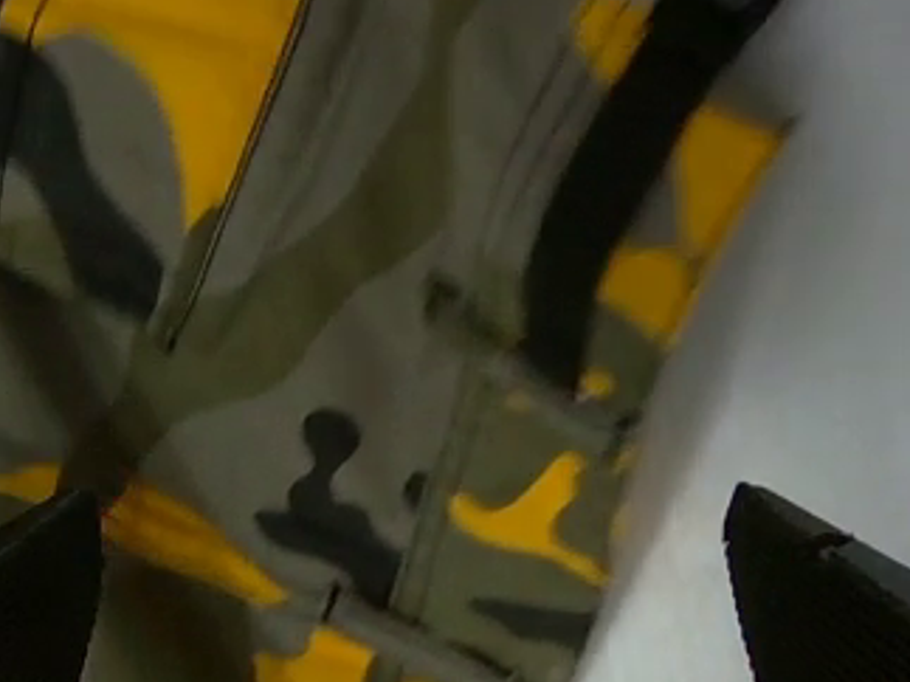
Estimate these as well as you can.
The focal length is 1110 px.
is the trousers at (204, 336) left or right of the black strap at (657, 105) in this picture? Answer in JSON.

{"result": "left"}

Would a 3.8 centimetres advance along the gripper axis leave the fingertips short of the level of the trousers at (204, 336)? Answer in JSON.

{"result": true}

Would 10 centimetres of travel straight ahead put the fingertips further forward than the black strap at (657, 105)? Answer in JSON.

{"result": true}

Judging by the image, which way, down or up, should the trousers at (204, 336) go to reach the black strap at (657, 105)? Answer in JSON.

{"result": "up"}

